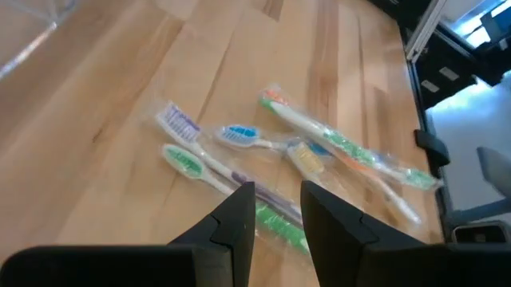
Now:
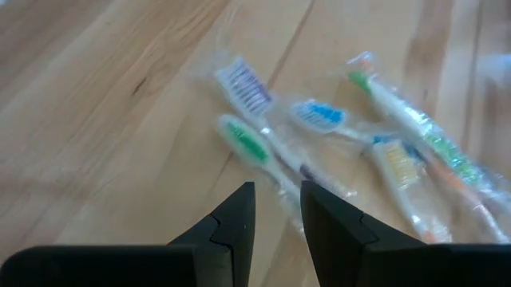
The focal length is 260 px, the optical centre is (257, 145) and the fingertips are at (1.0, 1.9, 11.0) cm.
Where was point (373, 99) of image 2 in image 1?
[279, 116]
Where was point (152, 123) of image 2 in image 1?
[111, 161]
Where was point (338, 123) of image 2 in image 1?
[255, 137]
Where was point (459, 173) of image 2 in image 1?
[359, 159]
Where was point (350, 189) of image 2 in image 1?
[277, 184]
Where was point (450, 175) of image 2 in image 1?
[352, 162]
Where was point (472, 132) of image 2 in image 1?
[369, 129]
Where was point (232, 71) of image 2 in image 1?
[167, 113]
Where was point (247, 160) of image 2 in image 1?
[188, 175]
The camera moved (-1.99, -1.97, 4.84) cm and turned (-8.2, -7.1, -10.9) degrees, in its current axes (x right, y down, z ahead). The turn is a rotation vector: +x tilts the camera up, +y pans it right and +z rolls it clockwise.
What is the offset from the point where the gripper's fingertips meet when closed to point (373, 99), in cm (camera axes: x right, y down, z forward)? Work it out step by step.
Same point in image 1: (279, 116)
Lens distortion: small
Without the rotation = (279, 116) rotated by (8.2, 7.1, 10.9) degrees = (322, 85)
Shift in x = 322 - 373 = -51 px
Pixels from centre = 322 - 257 = 65 px
Depth = (focal length * move right - pixels from centre * move ahead) / shift = (260 * (-1.99) - 65 * 4.84) / (-51) = (-517.4 - 314.6) / (-51) = -832 / (-51) = 16.3 cm
Right of the camera: about 7.4 cm
Down from the camera: about -3.0 cm
Offset = (right, down, depth) - fingertips = (7.4, -3.0, 16.3) - (1.0, 1.9, 11.0) = (6.4, -4.9, 5.3) cm
Between the fingers? no
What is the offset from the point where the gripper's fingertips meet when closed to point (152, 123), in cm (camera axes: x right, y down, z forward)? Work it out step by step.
Same point in image 1: (111, 161)
Lens distortion: small
Without the rotation = (111, 161) rotated by (8.2, 7.1, 10.9) degrees = (153, 100)
Shift in y = 100 - 123 = -23 px
Pixels from centre = 100 - 145 = -45 px
Depth = (focal length * move down - pixels from centre * move ahead) / shift = (260 * (-1.97) - (-45) * 4.84) / (-23) = (-512.2 - (-217.8)) / (-23) = -294.4 / (-23) = 12.8 cm
Right of the camera = (x - centre x) * depth / focal length = (152 - 257) * 12.8 / 260 = -5.2 cm
Down from the camera = (y - centre y) * depth / focal length = (123 - 145) * 12.8 / 260 = -1.1 cm
Offset = (right, down, depth) - fingertips = (-5.2, -1.1, 12.8) - (1.0, 1.9, 11.0) = (-6.2, -3.0, 1.8) cm
Between the fingers? no
